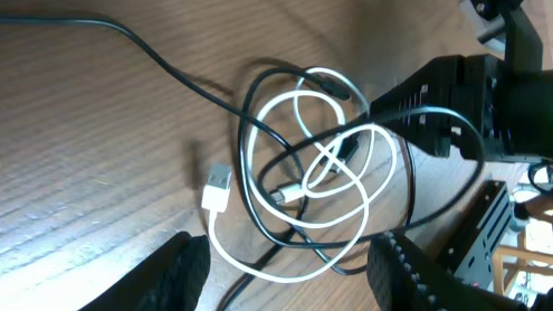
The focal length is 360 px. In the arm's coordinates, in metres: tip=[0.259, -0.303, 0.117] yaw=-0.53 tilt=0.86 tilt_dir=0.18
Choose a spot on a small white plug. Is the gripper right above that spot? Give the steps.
Small white plug: at (217, 189)
Where the gripper would land: (128, 198)
Offset right in the picture ≈ 0.042 m
Offset up in the picture ≈ 0.004 m
Picture right, in the arm's axes = (cos(yaw), sin(yaw)) = (cos(-0.53), sin(-0.53)) = (0.863, -0.506)
Picture up, in the arm's axes = (-sin(yaw), cos(yaw)) = (0.506, 0.863)
Move = offset right × picture right + offset up × picture up = 0.042 × (0.863, -0.506) + 0.004 × (0.506, 0.863) = (0.038, -0.018) m
Goal = tip + move = (0.259, -0.303) + (0.038, -0.018) = (0.297, -0.321) m
Distance to move = √(0.038² + (-0.018)²) = 0.042 m
Lined up (within 0.02 m)? 0.042 ≥ 0.02, so no
